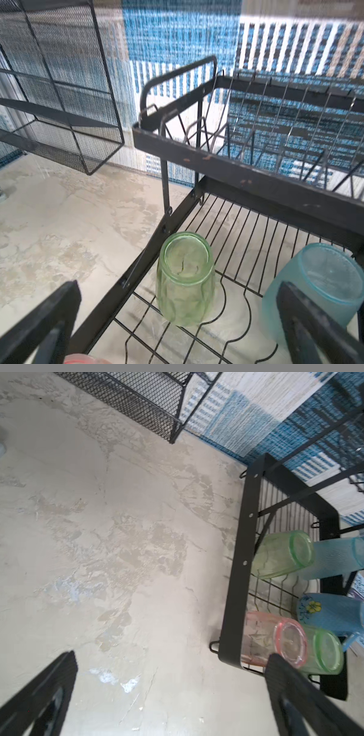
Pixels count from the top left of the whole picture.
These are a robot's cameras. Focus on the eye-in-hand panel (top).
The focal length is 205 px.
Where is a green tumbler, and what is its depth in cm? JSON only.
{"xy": [185, 277], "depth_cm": 22.7}
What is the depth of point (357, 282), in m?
0.189
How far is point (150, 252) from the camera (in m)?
0.301
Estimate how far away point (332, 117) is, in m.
0.341
